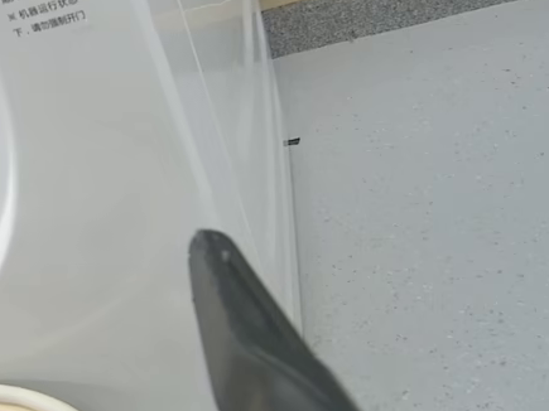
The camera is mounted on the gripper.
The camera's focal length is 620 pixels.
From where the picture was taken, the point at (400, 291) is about 0.68 m away.
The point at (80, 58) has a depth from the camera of 0.24 m.
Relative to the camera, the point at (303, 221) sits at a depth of 0.76 m.
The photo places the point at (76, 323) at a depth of 0.37 m.
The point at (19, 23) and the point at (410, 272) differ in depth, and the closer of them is the point at (19, 23).
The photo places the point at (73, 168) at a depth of 0.28 m.
